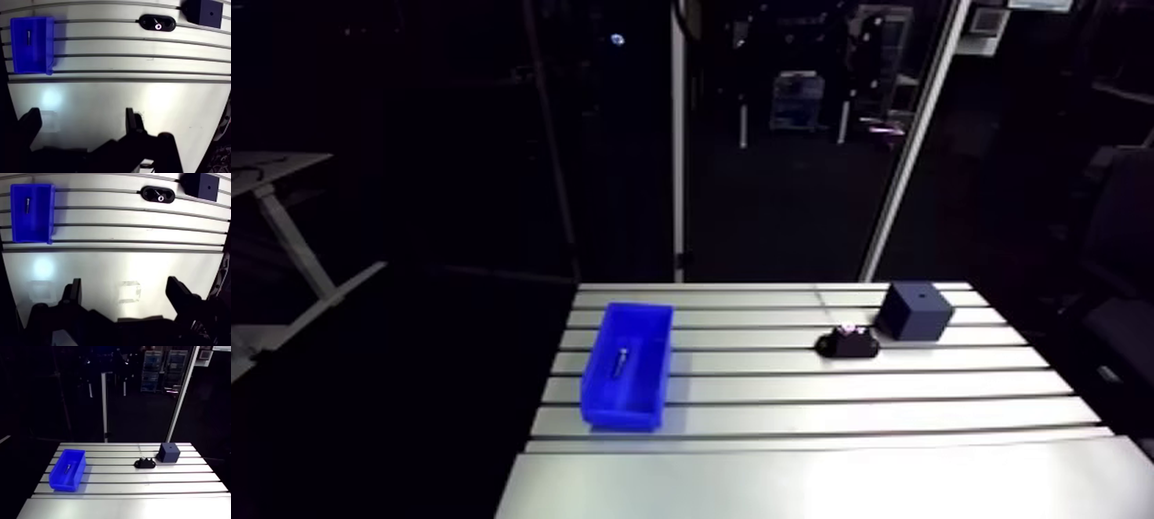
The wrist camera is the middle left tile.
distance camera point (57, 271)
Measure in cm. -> 53.2 cm
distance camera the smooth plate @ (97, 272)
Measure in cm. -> 55.8 cm
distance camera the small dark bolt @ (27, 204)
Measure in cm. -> 41.7 cm
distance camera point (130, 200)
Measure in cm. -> 47.8 cm
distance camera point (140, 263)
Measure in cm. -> 56.8 cm
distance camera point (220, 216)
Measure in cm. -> 54.6 cm
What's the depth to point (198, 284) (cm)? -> 66.1 cm
